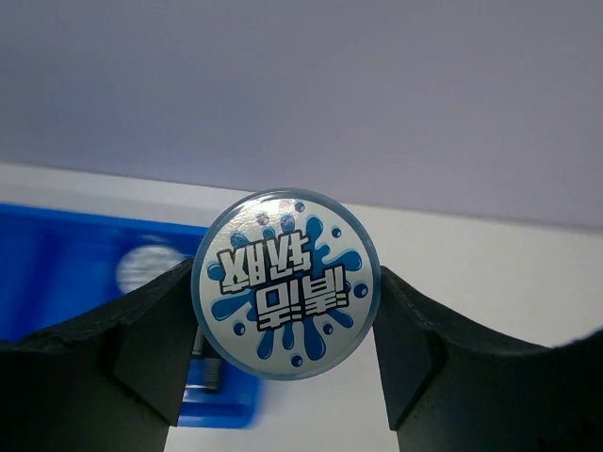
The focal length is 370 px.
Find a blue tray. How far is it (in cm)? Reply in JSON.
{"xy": [68, 263], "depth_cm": 43.7}
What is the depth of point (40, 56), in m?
0.312
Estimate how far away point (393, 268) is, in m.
0.535
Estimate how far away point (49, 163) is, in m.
0.466
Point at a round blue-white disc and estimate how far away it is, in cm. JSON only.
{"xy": [285, 282], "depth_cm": 11.5}
